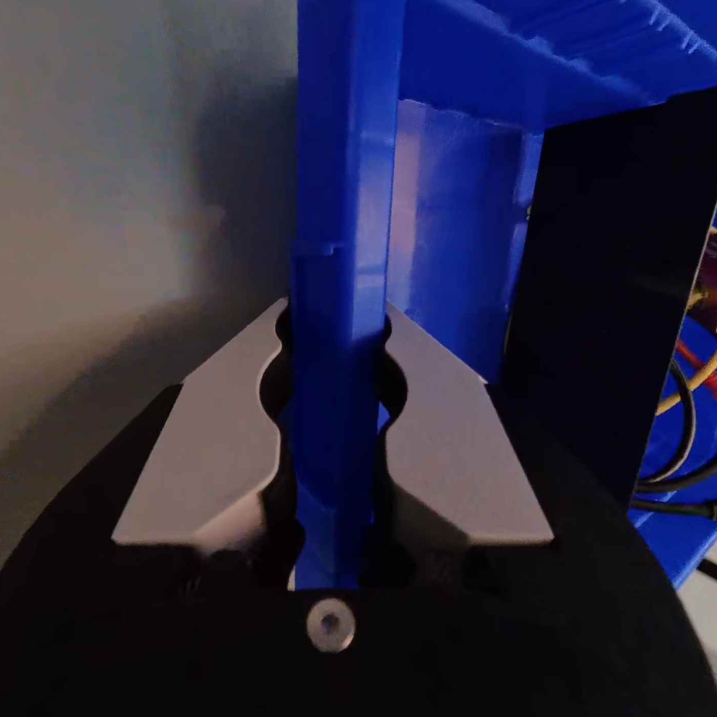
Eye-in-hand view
Operator: Let me know the depth of the black divider located at column 615, row 276. (in cm) Tell me briefly.
Robot: Roughly 18.6 centimeters.
Operator: Range to the point at column 455, row 202, in cm? Tell me briefly.
Robot: I'd estimate 18.3 centimeters.
Operator: what depth is the point at column 464, row 561 at
(in cm) Tell me briefly.
Robot: 6.5 centimeters.
Operator: Given the point at column 667, row 236 and the point at column 345, row 11, return the one closer to the camera. Tell me briefly.
Robot: The point at column 345, row 11 is nearer.
Operator: how much further back is the point at column 558, row 410 compared to the point at column 189, row 349
(in cm) Tell me briefly.
Robot: Something like 8.3 centimeters.
Operator: From this vantage point, how far off is the point at column 149, row 518, in cm? Tell me briefly.
Robot: It's roughly 6.4 centimeters from the lens.
